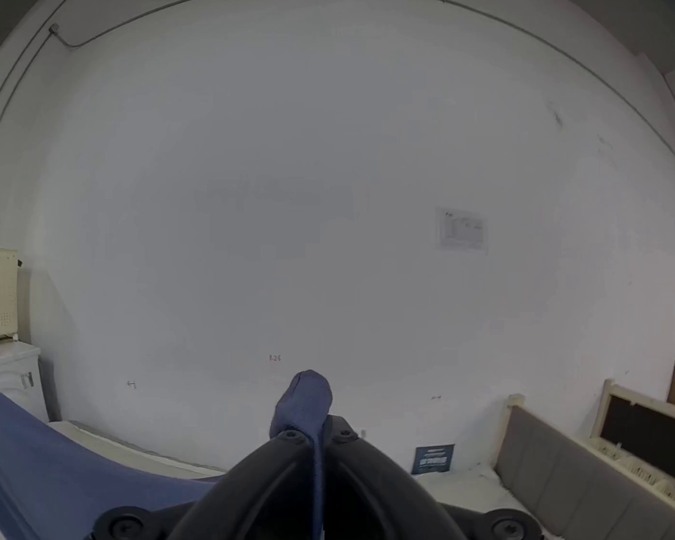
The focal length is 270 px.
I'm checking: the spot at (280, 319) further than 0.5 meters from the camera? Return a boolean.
true
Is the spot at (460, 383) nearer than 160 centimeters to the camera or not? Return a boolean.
true
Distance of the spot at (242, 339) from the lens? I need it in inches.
Looks like 35.7 inches.
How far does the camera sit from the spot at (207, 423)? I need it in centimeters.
Maybe 86.4 centimeters.
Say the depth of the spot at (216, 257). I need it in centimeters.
It's roughly 92.7 centimeters from the lens.
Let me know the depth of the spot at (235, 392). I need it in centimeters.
Looks like 88.5 centimeters.
